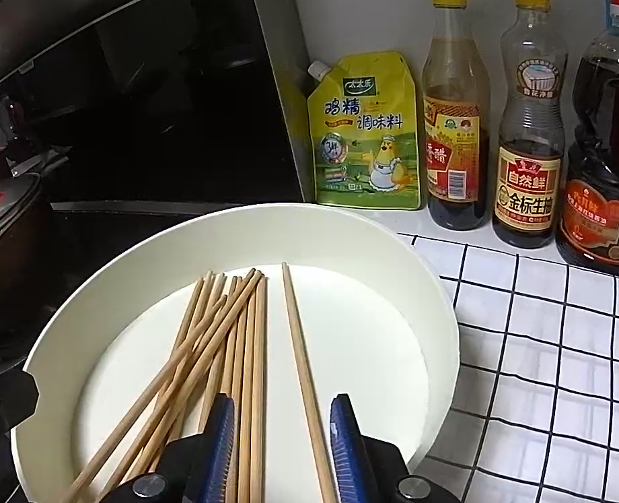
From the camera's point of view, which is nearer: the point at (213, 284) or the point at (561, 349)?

The point at (561, 349).

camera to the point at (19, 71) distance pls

53.8 cm.

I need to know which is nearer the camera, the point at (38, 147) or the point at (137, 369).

The point at (137, 369).

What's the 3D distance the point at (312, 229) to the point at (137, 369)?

18.1 cm.

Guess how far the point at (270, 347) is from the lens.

29.8 cm.

